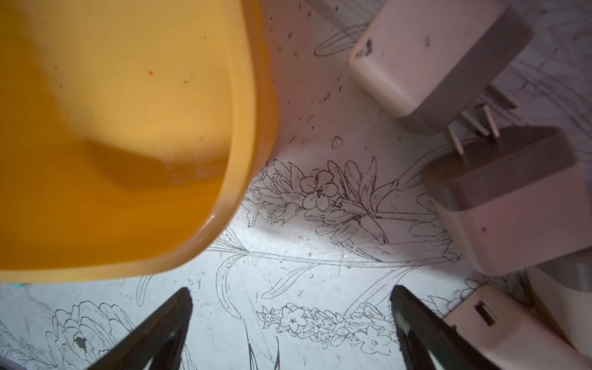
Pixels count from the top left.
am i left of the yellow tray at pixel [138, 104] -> no
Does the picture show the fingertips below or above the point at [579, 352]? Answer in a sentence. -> The fingertips appear above the point at [579, 352] in the picture.
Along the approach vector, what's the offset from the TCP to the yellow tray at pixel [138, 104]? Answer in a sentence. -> The fingertips would draw level with the yellow tray at pixel [138, 104] after a forward move of 7.1 centimeters.
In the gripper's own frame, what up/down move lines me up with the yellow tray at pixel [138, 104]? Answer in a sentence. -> The up/down offset of the yellow tray at pixel [138, 104] from the tool axis, in the tool frame, is 7.1 centimeters up.
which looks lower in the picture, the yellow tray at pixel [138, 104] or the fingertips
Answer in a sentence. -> The fingertips are lower in the picture.
